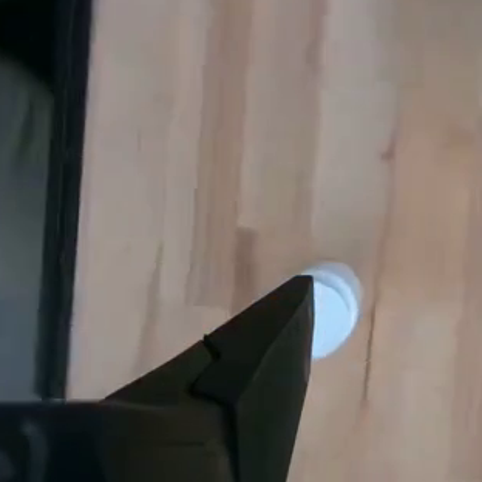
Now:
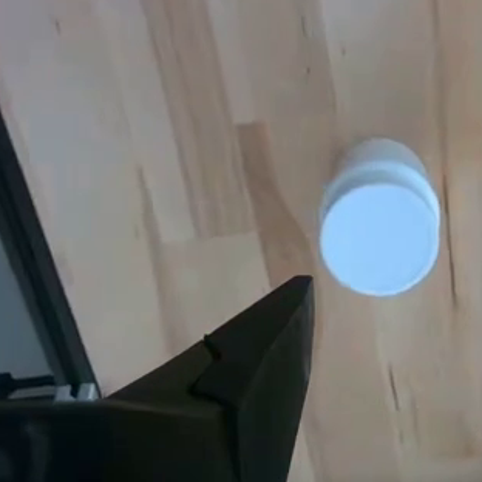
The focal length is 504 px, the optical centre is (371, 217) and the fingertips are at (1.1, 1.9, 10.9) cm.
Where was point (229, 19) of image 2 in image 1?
[254, 161]
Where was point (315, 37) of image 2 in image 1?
[307, 189]
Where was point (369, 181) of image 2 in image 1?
[323, 282]
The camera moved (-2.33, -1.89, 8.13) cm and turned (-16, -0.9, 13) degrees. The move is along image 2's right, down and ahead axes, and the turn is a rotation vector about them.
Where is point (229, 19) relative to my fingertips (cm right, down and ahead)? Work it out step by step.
Match in image 1: (254, 161)
Lens distortion: small
Corrected for the turn = (254, 161) rotated by (16, 0.9, -13) degrees = (228, 42)
Shift in y = 42 − 19 = 23 px
Pixels from centre = 42 − 217 = -175 px
Depth = (focal length × move down − pixels from centre × move ahead) / shift = (504 × (-1.89) − (-175) × 8.13) / 23 = (-952.56 − (-1422.75)) / 23 = 470.19 / 23 = 20.4 cm
Right of the camera = (x − centre x) × depth / focal length = (229 − 371) × 20.4 / 504 = -5.7 cm
Down from the camera = (y − centre y) × depth / focal length = (19 − 217) × 20.4 / 504 = -8.0 cm
Offset = (right, down, depth) − fingertips = (-5.7, -8.0, 20.4) − (1.1, 1.9, 10.9) = (-6.8, -9.9, 9.5) cm
Is that point where the fingertips would close? no
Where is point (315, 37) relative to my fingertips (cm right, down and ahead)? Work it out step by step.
Match in image 1: (307, 189)
Lens distortion: small
Corrected for the turn = (307, 189) rotated by (16, 0.9, -13) degrees = (290, 59)
Shift in x = 290 − 315 = -25 px
Pixels from centre = 290 − 371 = -81 px
Depth = (focal length × move right − pixels from centre × move ahead) / shift = (504 × (-2.33) − (-81) × 8.13) / (-25) = (-1174.32 − (-658.53)) / (-25) = -515.79 / (-25) = 20.6 cm
Right of the camera = (x − centre x) × depth / focal length = (315 − 371) × 20.6 / 504 = -2.3 cm
Down from the camera = (y − centre y) × depth / focal length = (37 − 217) × 20.6 / 504 = -7.4 cm
Offset = (right, down, depth) − fingertips = (-2.3, -7.4, 20.6) − (1.1, 1.9, 10.9) = (-3.4, -9.3, 9.7) cm
Is that point where the fingertips would close? no
